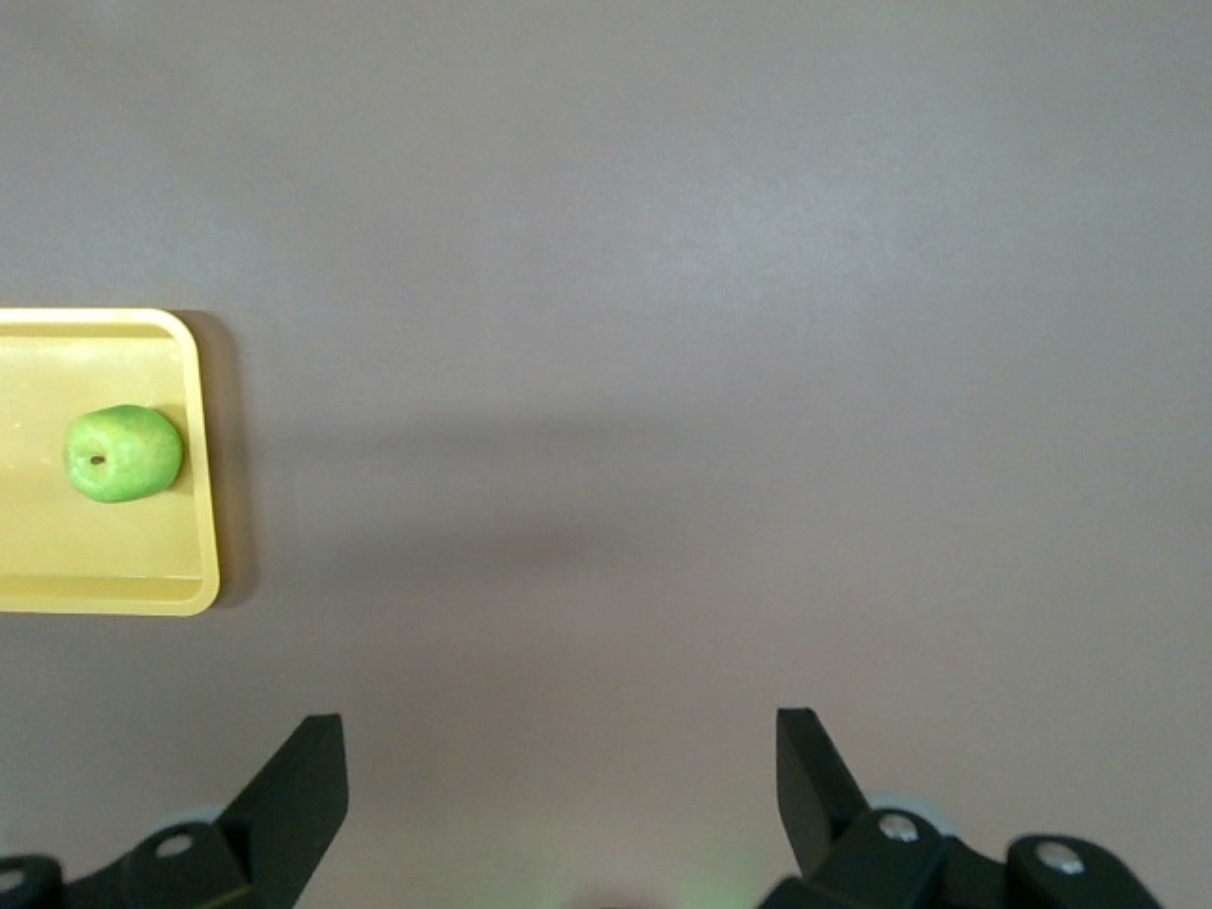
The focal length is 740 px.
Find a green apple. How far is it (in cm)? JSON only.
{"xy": [125, 455], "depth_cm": 56.6}
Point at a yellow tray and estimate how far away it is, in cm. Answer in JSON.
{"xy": [192, 569], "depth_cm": 65.4}
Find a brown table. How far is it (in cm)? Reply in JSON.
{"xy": [720, 285], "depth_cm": 58.1}
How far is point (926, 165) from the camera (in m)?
0.554
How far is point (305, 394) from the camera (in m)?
0.620
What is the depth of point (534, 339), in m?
0.599
